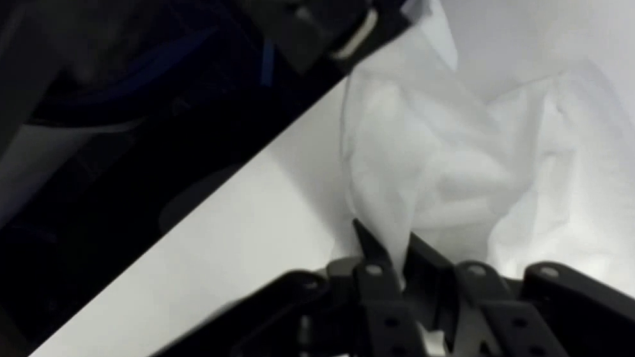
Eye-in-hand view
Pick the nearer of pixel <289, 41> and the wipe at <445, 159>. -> Pixel <289, 41>
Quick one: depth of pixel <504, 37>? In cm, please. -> Approximately 18.5 centimetres
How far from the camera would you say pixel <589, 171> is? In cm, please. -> Approximately 18.1 centimetres
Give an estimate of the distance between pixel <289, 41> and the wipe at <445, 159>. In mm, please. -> Approximately 75 millimetres
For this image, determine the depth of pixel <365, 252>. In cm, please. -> Approximately 14.5 centimetres
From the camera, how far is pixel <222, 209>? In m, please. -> Approximately 0.246 metres
